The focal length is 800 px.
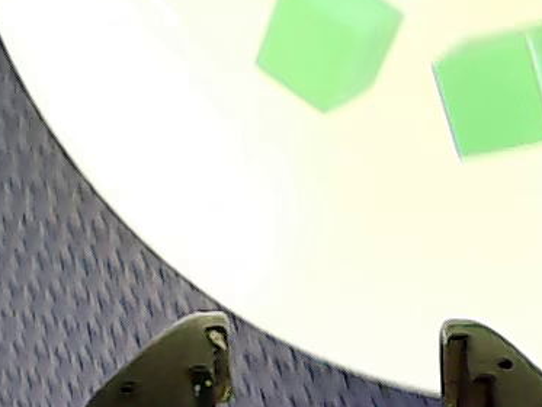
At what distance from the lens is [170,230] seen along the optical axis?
0.661ft

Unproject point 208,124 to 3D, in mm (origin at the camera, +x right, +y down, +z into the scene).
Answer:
(-16, -20, 207)

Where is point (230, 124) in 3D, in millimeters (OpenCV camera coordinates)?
(-11, -20, 207)

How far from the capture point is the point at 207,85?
208 mm

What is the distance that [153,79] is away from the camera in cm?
20.8

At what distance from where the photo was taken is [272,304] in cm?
19.4

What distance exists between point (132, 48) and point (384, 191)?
7.6 cm

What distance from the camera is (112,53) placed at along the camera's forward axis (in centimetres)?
20.7

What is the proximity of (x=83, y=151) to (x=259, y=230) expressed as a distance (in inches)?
1.99

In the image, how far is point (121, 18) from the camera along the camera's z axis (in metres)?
0.207

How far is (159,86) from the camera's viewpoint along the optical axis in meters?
0.208

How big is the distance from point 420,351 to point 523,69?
0.231 ft

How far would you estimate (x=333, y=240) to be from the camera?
19.8 centimetres

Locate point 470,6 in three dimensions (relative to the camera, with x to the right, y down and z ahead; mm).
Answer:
(44, -44, 172)

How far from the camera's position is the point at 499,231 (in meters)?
0.181

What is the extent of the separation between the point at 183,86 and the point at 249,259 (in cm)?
4.9

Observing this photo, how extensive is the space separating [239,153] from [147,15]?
4.5 cm

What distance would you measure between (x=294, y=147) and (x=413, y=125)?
0.032 meters
